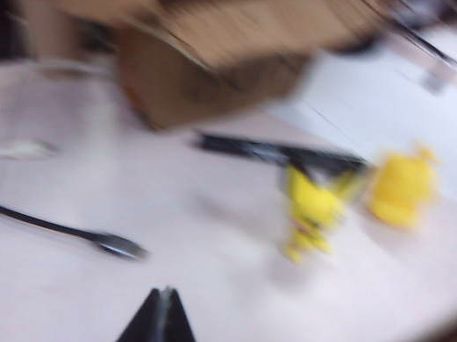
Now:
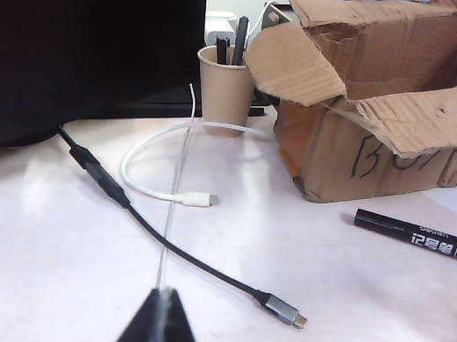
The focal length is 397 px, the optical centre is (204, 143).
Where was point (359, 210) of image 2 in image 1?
[201, 134]
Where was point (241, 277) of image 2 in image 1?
[79, 223]
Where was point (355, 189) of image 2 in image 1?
[198, 113]
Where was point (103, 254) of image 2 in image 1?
out of view
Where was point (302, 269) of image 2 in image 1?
[145, 201]
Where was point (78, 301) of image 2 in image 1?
out of view
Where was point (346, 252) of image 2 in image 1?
[189, 175]
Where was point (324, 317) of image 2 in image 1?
[165, 242]
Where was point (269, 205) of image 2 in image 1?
[113, 144]
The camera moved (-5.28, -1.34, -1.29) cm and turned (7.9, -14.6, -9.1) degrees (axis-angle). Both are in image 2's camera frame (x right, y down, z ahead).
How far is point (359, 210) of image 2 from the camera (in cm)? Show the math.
In image 1: (201, 134)
Lens distortion: small
Corrected for the turn = (201, 134) rotated by (-7.9, 14.6, 9.1) degrees = (301, 198)
Disparity in x = 301 - 359 = -58 px
Pixels from centre = 301 - 204 = 97 px
Depth = (focal length * move right - pixels from centre * move ahead) / disparity = (397 * (-5.28) - 97 * (-1.29)) / (-58) = (-2096.16 - (-125.13)) / (-58) = -1971.03 / (-58) = 34.0 cm
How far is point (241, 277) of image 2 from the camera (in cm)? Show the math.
In image 1: (79, 223)
Lens distortion: small
Corrected for the turn = (79, 223) rotated by (-7.9, 14.6, 9.1) degrees = (166, 264)
Disparity in x = 166 - 241 = -75 px
Pixels from centre = 166 - 204 = -38 px
Depth = (focal length * move right - pixels from centre * move ahead) / disparity = (397 * (-5.28) - (-38) * (-1.29)) / (-75) = (-2096.16 - 49.02) / (-75) = -2145.18 / (-75) = 28.6 cm
